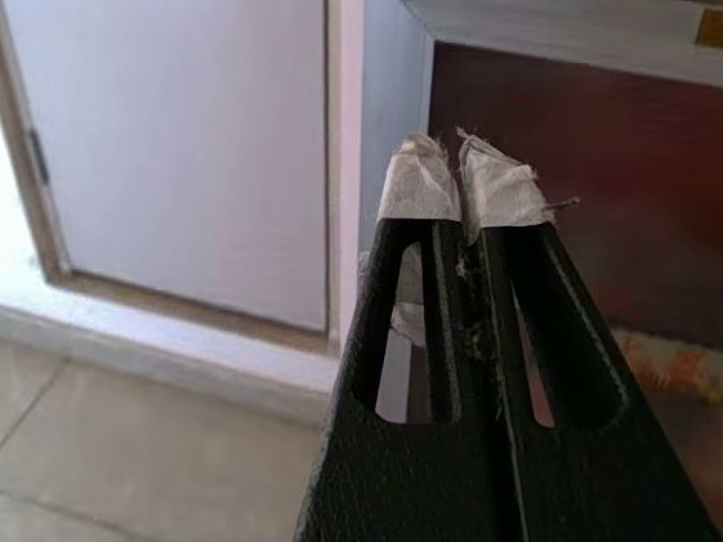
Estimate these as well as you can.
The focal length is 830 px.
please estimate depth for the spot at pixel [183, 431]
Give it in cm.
157.7cm
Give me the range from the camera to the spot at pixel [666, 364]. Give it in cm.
98.2cm
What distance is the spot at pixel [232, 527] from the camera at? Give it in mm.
1444mm
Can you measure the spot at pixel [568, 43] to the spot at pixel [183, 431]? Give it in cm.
109.0cm
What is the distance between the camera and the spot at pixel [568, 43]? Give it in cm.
75.3cm
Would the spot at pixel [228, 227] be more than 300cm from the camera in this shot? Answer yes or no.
no
